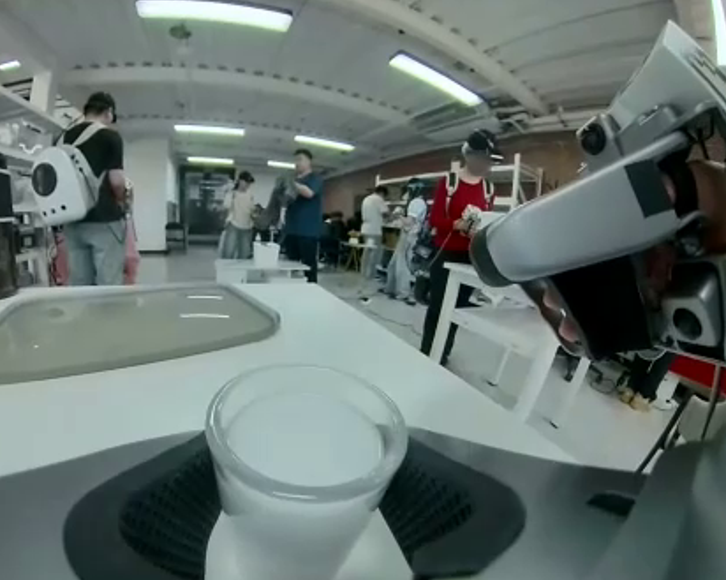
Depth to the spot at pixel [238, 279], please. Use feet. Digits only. 8.2
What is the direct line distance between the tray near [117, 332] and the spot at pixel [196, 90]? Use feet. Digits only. 15.5
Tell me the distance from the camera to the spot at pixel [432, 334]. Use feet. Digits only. 6.1
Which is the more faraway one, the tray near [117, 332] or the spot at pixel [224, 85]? spot at pixel [224, 85]
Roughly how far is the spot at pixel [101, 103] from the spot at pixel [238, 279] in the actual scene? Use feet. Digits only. 6.3
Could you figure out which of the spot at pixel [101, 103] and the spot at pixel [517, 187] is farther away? spot at pixel [517, 187]
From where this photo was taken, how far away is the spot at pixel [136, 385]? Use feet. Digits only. 0.5
